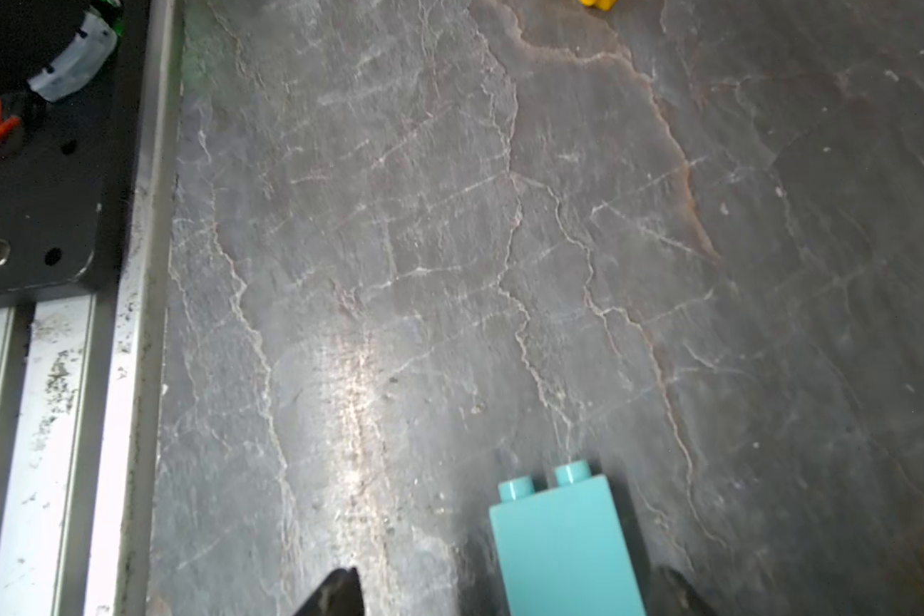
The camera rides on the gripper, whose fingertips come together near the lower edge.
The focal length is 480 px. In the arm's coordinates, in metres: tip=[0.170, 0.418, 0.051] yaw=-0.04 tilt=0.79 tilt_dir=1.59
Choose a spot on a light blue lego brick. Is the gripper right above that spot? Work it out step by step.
Light blue lego brick: at (575, 605)
Where the gripper would land: (518, 569)
Offset right in the picture ≈ 0.013 m
Offset up in the picture ≈ -0.007 m
Picture right, in the arm's axes = (cos(yaw), sin(yaw)) = (cos(-0.04), sin(-0.04)) = (0.999, -0.040)
Picture up, in the arm's axes = (-sin(yaw), cos(yaw)) = (0.040, 0.999)
Move = offset right × picture right + offset up × picture up = 0.013 × (0.999, -0.040) + (-0.007) × (0.040, 0.999) = (0.013, -0.008) m
Target = tip + move = (0.170, 0.418) + (0.013, -0.008) = (0.183, 0.410) m
Distance to move = √(0.013² + (-0.008)²) = 0.015 m
Lined up (within 0.02 m)? 0.015 < 0.02, so yes
